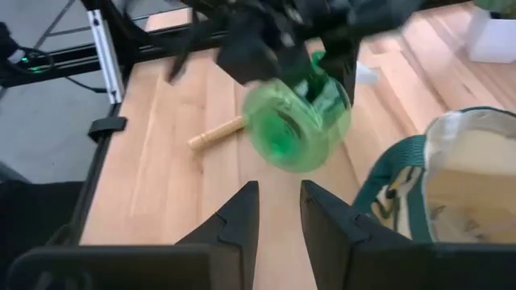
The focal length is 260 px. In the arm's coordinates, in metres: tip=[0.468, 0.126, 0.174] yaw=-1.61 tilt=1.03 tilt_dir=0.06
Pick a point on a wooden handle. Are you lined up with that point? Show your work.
Wooden handle: pixel (203, 140)
Spot straight below the gripper: (299, 280)
Offset right in the image ≈ -0.110 m
Offset up in the image ≈ 0.169 m
Image right, in the arm's axes = (cos(yaw), sin(yaw)) = (cos(-1.61), sin(-1.61)) = (-0.039, -0.999)
Image up, in the arm's axes = (-sin(yaw), cos(yaw)) = (0.999, -0.039)
Move = offset right * image right + offset up * image up = -0.110 * (-0.039, -0.999) + 0.169 * (0.999, -0.039) = (0.173, 0.103) m
New position = tip + move = (0.468, 0.126) + (0.173, 0.103) = (0.641, 0.229) m
Length of the move = sqrt(0.173^2 + 0.103^2) = 0.201 m
Lined up (within 0.02 m)? 0.201 >= 0.02, so no
